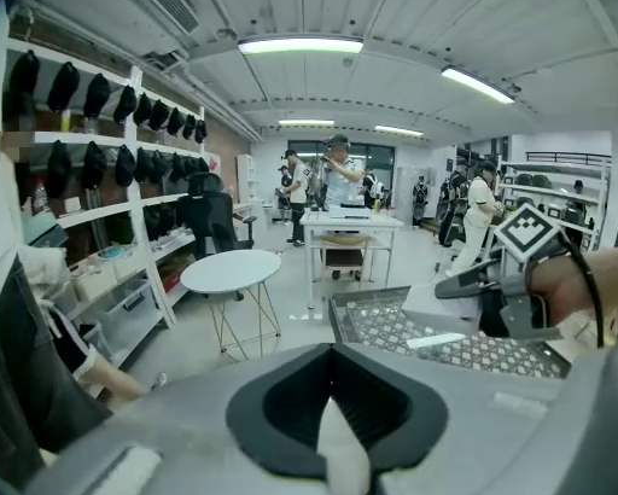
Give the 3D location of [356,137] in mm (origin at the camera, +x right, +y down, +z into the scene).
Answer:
(1251, -3028, 4449)

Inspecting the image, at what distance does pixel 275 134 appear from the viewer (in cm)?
448.3

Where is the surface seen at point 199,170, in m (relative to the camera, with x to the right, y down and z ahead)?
(-1.112, -0.776, 1.656)

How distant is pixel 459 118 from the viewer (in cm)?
265.3

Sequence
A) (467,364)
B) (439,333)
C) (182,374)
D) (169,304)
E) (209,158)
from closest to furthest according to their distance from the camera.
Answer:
(467,364) → (439,333) → (182,374) → (169,304) → (209,158)

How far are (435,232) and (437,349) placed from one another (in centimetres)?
498.2

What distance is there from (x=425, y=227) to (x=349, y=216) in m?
4.38

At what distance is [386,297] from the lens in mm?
620

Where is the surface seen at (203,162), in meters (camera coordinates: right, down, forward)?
(-1.119, -0.895, 1.713)

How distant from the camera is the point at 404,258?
2622 millimetres

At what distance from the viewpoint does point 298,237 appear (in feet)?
10.62

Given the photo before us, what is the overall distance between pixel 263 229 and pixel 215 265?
3.33 meters

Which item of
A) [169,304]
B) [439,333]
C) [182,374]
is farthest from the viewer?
[169,304]

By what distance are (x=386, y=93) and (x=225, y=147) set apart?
128.65 inches

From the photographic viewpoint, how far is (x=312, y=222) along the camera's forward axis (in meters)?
1.33

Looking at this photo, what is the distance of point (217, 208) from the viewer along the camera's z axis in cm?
140.4

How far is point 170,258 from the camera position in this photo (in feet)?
6.05

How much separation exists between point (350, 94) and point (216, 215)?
10.539 feet

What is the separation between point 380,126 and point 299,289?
385.6 centimetres

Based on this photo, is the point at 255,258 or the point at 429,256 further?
the point at 429,256

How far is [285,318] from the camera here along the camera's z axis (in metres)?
1.45

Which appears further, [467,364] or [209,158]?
[209,158]

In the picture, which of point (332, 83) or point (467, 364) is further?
point (332, 83)
